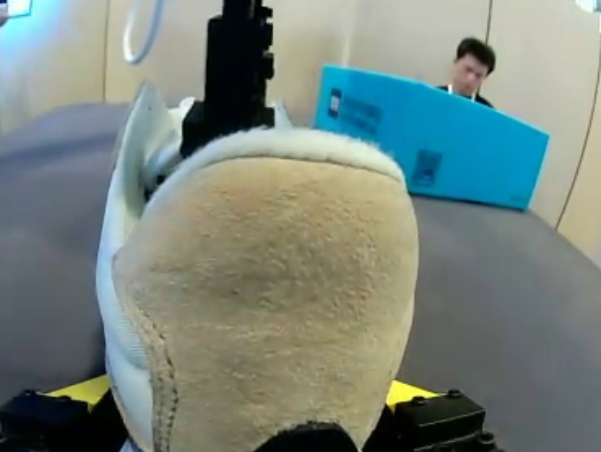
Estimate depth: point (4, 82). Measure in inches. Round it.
The range from the camera to point (4, 82) is 51 in.
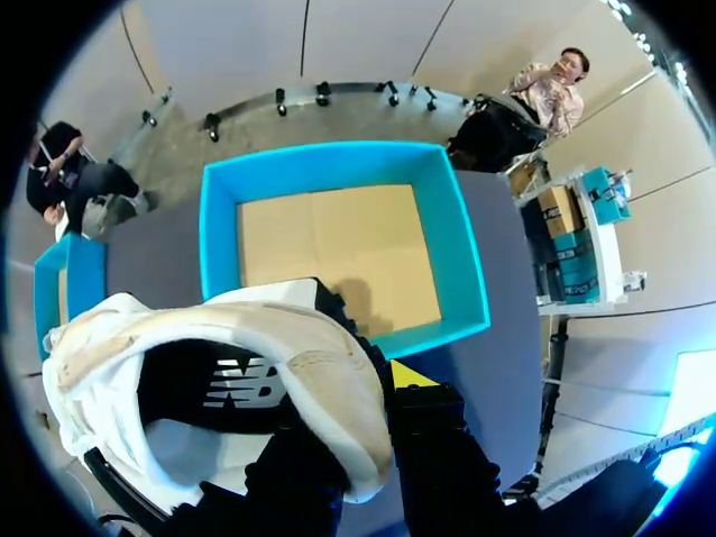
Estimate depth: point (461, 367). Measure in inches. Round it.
The range from the camera to point (461, 367) is 17 in.
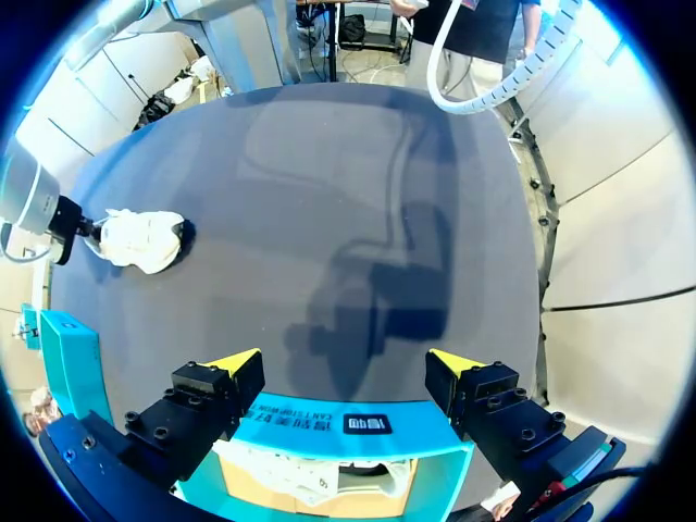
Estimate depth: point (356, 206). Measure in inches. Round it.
The range from the camera to point (356, 206) is 14 in.
